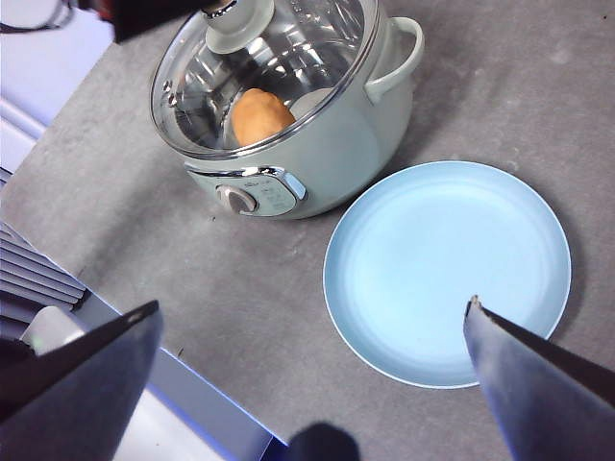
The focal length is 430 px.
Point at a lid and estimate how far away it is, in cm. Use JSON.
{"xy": [289, 58], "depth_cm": 51.4}
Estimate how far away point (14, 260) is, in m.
1.489
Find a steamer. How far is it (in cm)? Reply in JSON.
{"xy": [327, 155], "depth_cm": 37.7}
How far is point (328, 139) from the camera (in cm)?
36.7
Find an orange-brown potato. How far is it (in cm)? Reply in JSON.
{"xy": [261, 114], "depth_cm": 41.1}
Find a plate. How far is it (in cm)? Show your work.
Pixel: (447, 270)
Endpoints: (342, 338), (547, 204)
Span in the image = √((547 − 342)² + (338 − 204)²) = 245 px
True span ≈ 20.1 cm
Distance = focal length × true span ÷ span in the image = 430 × 20.1 ÷ 245 = 35.3 cm
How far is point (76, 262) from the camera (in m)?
0.603
